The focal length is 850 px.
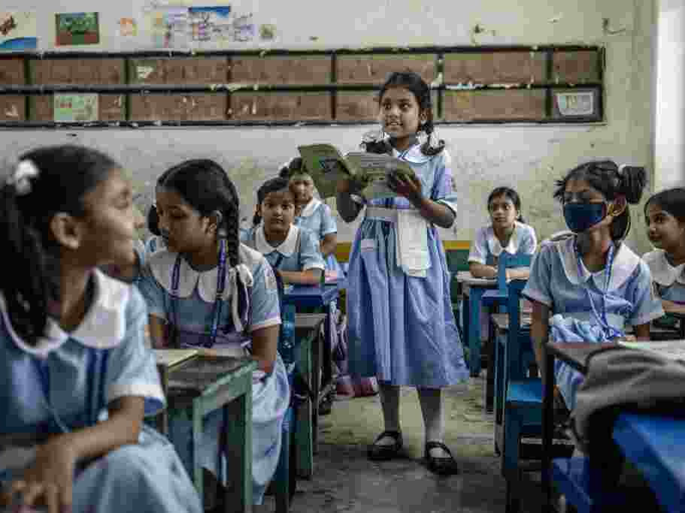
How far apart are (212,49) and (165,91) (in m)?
0.47

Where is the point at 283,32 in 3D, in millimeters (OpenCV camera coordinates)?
(-445, -1681, 6390)

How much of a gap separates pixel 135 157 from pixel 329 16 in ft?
5.95

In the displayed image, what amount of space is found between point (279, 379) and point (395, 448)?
1.12 m

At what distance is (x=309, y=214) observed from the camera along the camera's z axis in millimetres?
5318

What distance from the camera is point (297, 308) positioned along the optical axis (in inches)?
143

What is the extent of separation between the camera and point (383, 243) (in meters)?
3.23

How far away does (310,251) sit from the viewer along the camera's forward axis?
14.0 feet

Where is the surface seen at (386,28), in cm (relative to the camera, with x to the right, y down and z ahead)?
(33, -170, 636)

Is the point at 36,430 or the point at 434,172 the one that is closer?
the point at 36,430

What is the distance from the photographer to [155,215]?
3.49 m

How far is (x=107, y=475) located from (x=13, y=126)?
583 centimetres

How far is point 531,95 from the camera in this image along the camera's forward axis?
248 inches

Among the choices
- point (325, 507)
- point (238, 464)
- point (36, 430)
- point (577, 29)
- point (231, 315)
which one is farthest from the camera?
point (577, 29)

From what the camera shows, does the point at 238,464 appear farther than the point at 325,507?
No

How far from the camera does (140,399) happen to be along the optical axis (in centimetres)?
136

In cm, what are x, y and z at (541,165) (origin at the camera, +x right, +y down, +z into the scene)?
(149, -68, 637)

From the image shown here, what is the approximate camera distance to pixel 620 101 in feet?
20.6

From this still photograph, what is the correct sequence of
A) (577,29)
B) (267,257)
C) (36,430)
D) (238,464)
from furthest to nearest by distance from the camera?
1. (577,29)
2. (267,257)
3. (238,464)
4. (36,430)

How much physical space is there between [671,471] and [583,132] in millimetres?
5655

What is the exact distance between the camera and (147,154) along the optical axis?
6476 millimetres

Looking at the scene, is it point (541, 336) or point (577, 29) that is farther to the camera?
point (577, 29)

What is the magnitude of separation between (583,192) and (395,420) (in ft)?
4.09
